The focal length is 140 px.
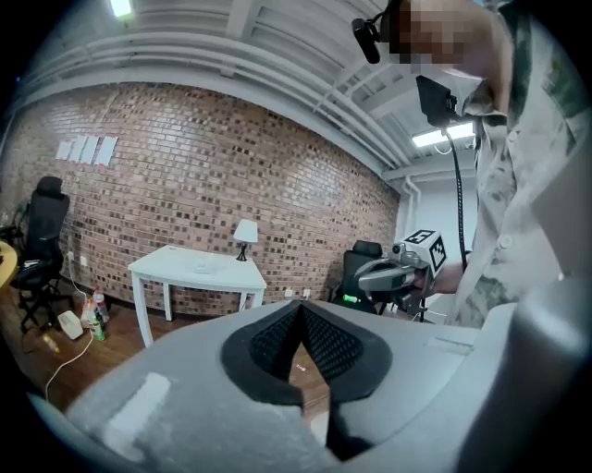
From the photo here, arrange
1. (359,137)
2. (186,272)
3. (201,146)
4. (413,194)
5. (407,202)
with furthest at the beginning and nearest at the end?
(407,202) > (413,194) > (359,137) > (201,146) > (186,272)

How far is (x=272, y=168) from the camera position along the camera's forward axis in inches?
52.08

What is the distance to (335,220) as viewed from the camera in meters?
1.75

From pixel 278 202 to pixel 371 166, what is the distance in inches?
67.58

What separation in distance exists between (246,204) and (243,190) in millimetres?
133

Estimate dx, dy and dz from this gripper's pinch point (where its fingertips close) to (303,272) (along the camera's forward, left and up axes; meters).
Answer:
(1.506, -0.073, -0.409)

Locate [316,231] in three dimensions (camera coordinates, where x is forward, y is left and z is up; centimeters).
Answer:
(163.8, -23.4, 3.1)

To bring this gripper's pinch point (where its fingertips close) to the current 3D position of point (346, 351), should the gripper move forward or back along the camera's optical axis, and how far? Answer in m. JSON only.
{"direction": "back", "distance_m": 0.051}

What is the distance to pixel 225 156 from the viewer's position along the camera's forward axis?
111.0 centimetres

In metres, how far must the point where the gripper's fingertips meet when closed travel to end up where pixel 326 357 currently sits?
0.05

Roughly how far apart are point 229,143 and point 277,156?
1.583 feet

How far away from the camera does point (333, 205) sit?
1.72 metres

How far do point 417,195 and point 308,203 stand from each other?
6.843ft

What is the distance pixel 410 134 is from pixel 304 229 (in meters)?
2.23

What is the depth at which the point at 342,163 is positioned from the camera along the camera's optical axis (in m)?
1.73

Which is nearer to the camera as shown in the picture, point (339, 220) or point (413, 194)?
point (339, 220)

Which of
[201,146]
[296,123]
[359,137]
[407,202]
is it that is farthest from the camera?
[407,202]

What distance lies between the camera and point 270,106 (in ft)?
3.96

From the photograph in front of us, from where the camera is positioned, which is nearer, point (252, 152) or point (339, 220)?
point (252, 152)

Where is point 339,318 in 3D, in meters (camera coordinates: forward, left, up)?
(0.079, -0.027, -0.054)

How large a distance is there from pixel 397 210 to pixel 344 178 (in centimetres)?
163.0

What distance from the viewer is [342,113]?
1.22 m

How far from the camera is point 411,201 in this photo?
2.12 metres

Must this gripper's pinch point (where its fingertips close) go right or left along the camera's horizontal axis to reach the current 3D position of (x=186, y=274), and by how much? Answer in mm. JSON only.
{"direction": "left", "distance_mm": 615}

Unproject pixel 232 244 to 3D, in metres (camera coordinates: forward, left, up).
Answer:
(1.232, 0.599, -0.096)

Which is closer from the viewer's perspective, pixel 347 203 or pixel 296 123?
pixel 296 123

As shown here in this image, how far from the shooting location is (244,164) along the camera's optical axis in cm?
120.1
